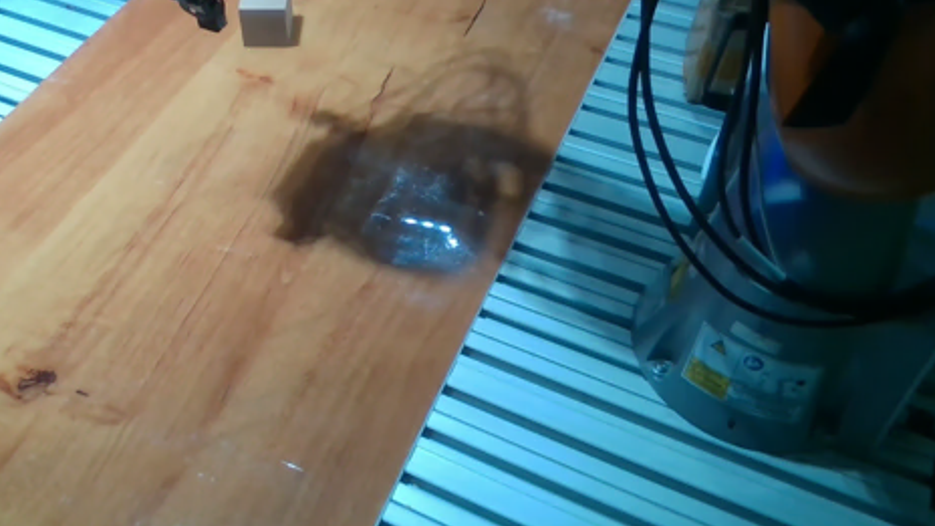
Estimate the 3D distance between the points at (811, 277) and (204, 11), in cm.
51.6
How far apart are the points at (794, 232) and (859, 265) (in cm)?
4.6
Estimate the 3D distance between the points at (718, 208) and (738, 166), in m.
0.04
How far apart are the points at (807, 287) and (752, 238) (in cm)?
4.9
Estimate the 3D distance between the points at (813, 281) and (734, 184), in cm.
9.0
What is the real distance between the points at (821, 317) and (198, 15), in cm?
54.3
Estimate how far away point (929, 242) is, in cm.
65.8
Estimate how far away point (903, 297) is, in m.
0.66
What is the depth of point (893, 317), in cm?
66.9
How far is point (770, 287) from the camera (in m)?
0.67
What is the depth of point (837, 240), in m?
0.65
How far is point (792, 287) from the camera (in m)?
0.66
